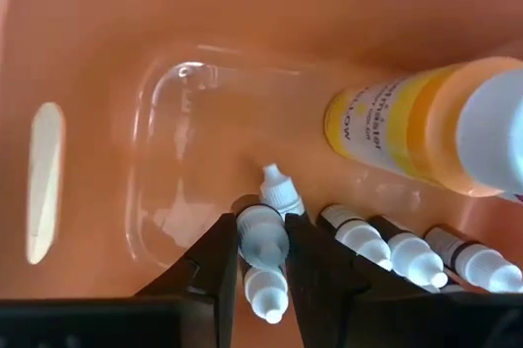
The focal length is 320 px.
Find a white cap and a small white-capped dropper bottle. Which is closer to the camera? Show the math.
White cap: at (507, 115), depth ≈ 6.1 cm
Small white-capped dropper bottle: at (339, 221), depth ≈ 14.3 cm
Comparison: 6.1 < 14.3
Closer: white cap
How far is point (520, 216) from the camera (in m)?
0.147
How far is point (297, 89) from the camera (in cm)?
15.0
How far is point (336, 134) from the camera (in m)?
0.138
